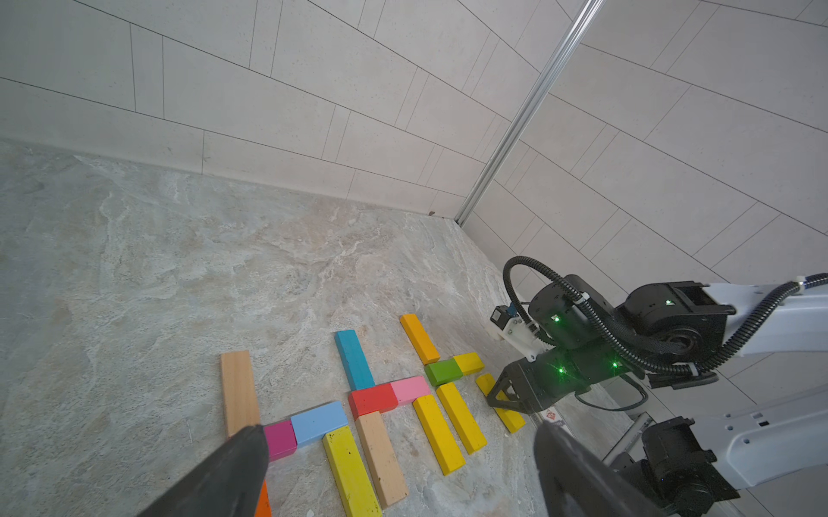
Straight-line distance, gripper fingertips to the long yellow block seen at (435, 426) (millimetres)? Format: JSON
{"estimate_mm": 328}
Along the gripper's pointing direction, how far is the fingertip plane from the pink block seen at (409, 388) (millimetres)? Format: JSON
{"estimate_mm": 233}
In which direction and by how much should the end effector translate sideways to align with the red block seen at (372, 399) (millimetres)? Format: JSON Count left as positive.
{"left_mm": 38}
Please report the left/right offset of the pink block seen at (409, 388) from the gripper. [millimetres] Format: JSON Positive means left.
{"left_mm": -11}
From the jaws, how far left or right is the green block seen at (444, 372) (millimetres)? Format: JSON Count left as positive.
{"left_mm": -67}
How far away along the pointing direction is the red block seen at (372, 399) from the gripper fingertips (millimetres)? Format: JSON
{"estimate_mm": 199}
